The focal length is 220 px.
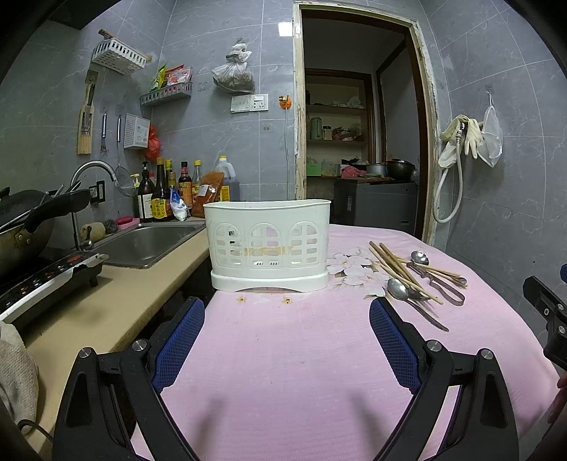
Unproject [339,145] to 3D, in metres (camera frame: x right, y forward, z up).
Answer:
(0.580, 2.100, 0.990)

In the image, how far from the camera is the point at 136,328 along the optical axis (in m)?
0.212

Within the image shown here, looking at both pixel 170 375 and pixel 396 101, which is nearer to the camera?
pixel 170 375

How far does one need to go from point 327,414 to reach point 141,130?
3.561 feet

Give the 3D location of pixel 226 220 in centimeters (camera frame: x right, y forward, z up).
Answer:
(-7.9, 28.8, 2.6)

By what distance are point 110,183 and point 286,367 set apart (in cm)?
92.1

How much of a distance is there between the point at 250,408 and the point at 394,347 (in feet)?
0.400

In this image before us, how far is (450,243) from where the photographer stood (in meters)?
0.929

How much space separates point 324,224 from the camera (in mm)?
301

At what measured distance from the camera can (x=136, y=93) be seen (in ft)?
2.209

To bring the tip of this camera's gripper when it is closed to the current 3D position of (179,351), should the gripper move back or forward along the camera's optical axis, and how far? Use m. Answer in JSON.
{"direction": "back", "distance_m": 0.055}

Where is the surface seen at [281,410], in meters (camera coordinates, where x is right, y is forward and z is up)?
(-0.002, 0.126, -0.129)

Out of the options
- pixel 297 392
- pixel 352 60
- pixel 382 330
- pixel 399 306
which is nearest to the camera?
pixel 382 330

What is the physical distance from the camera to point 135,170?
0.809 metres

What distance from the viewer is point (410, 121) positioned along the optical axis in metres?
1.247

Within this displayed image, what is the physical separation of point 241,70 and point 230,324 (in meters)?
0.968

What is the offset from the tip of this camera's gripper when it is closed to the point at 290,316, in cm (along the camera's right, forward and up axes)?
(0.7, 12.4, -6.0)

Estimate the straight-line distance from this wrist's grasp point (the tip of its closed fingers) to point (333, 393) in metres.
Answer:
0.098

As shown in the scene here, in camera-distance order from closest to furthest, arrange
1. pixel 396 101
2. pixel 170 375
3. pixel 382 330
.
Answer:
pixel 170 375
pixel 382 330
pixel 396 101

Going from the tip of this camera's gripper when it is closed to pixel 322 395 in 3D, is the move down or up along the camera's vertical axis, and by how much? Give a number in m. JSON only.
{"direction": "down", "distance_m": 0.090}

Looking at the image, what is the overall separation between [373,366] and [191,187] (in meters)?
0.966

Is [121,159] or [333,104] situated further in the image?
[333,104]

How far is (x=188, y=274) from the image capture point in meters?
0.383

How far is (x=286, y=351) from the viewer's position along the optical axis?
7.67 inches

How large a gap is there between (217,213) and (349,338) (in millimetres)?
230

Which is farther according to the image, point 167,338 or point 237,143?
point 237,143

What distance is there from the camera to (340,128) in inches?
80.26
